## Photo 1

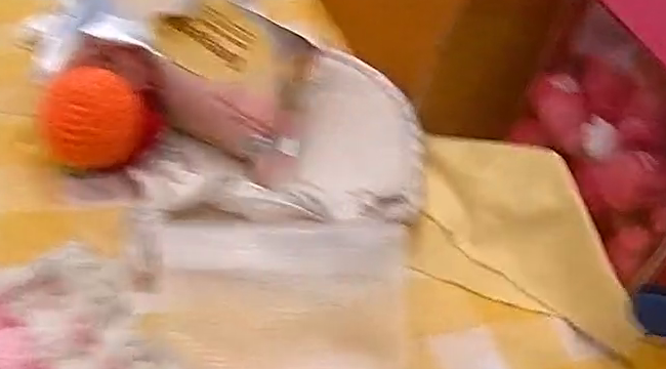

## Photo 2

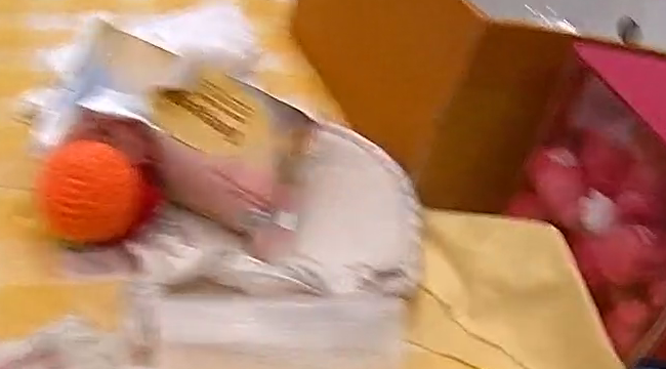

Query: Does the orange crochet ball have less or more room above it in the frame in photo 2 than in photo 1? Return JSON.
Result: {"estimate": "more"}
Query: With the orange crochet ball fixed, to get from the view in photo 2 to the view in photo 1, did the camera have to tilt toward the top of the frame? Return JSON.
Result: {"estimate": "no"}
